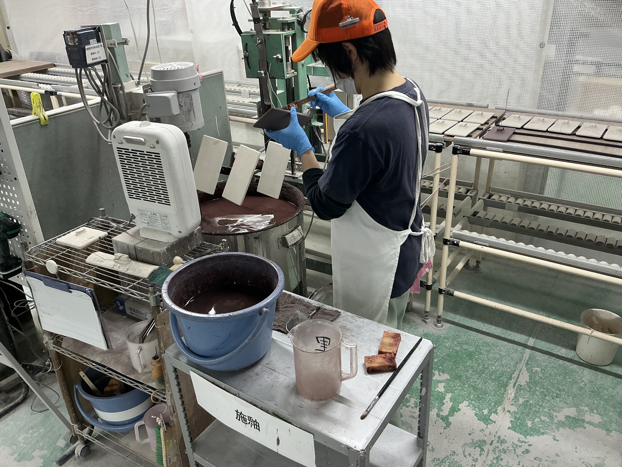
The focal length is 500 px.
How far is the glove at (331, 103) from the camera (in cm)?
154.0
